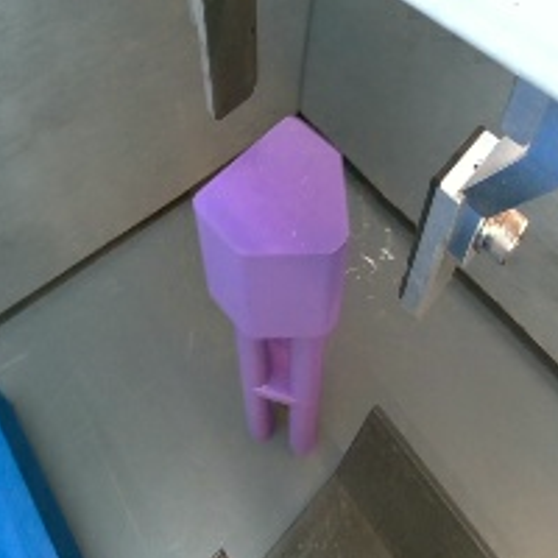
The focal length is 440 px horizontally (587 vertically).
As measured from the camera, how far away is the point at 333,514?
0.797 ft

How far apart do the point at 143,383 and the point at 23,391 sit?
7.8cm

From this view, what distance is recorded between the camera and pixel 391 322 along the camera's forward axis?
30.8 centimetres

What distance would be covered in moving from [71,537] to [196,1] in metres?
0.216

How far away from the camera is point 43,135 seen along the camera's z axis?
0.310 m

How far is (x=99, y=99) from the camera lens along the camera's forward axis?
0.325 metres

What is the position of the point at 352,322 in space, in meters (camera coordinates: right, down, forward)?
(0.052, 0.023, 0.308)

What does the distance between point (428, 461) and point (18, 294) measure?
288mm

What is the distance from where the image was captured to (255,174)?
0.524ft

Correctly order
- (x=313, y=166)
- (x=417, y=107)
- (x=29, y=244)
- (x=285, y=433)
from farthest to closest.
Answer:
(x=417, y=107) > (x=29, y=244) > (x=285, y=433) > (x=313, y=166)

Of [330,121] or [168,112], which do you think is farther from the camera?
[330,121]

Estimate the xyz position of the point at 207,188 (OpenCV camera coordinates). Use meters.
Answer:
(-0.025, -0.024, 0.157)

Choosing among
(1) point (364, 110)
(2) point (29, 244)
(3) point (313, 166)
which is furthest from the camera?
(1) point (364, 110)

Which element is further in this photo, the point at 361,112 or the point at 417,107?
the point at 361,112

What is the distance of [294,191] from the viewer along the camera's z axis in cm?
15.5

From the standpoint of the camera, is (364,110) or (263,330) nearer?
(263,330)

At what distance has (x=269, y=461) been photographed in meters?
0.264

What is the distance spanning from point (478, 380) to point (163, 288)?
0.738 ft

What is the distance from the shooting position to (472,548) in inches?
8.16

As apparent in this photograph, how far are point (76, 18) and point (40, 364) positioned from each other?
18.7 cm

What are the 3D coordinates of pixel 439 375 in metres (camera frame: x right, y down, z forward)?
(0.107, 0.048, 0.288)

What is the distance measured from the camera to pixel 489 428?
0.888 ft

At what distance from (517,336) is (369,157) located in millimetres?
153
